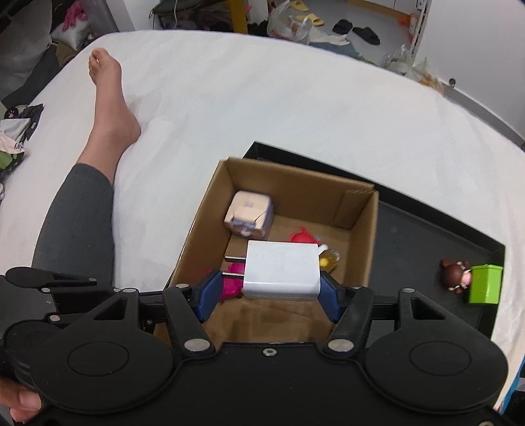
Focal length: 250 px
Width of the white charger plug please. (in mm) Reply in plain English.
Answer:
Close to 42 millimeters.
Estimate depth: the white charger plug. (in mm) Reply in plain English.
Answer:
Roughly 133 millimeters from the viewpoint.
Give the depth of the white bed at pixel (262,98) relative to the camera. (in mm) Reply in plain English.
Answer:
Estimated at 431 millimeters.
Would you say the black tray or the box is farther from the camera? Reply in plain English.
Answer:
The black tray is further.
